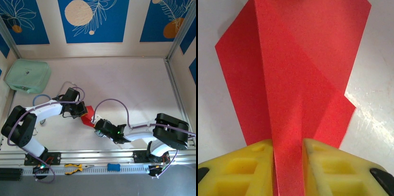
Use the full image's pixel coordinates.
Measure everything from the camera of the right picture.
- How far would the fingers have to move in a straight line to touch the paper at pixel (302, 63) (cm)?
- 5.8 cm
